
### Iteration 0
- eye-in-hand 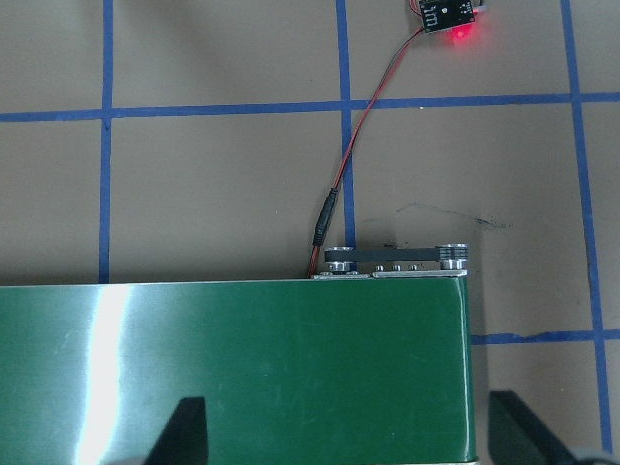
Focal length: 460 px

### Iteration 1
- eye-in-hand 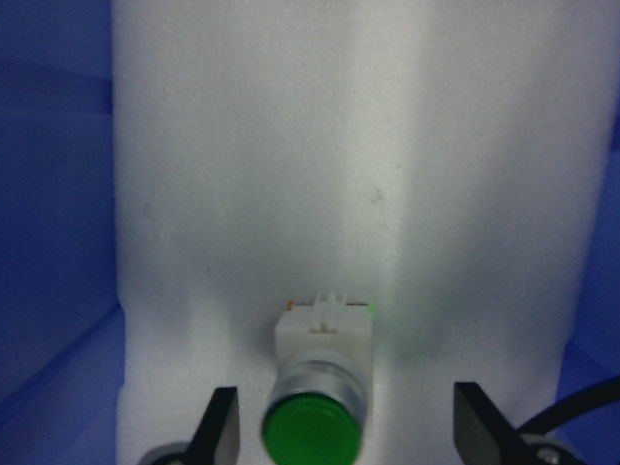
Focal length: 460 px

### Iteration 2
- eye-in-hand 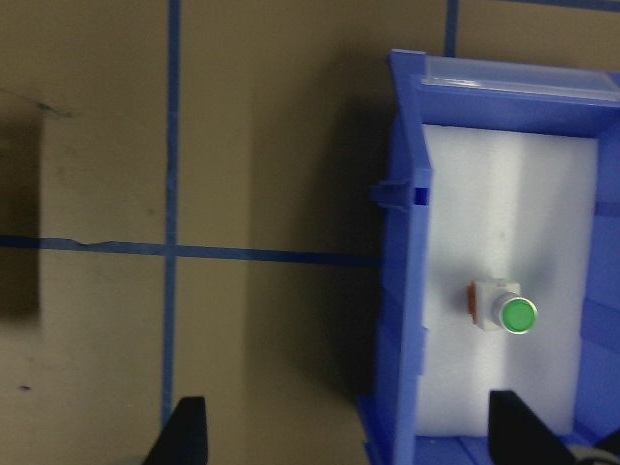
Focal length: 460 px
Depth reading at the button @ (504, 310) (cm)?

roughly 34.0cm

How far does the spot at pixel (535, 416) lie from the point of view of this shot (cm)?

roughly 12.6cm

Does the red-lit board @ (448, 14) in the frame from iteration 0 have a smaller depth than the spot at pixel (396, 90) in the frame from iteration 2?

no

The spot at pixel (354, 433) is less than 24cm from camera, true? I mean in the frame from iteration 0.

no

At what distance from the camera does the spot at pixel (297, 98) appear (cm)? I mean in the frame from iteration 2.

roughly 39.8cm

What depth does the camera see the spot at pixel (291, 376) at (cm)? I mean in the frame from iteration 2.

roughly 42.1cm

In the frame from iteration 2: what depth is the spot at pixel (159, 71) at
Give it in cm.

roughly 38.9cm

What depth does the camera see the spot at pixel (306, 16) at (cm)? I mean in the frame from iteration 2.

roughly 39.2cm

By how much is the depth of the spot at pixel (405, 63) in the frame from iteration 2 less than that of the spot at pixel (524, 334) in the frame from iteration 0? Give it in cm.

11.4cm

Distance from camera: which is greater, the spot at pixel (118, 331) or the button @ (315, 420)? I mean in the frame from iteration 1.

the spot at pixel (118, 331)

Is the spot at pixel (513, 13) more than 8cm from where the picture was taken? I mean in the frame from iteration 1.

yes

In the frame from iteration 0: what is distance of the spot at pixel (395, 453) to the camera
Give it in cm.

roughly 37.1cm

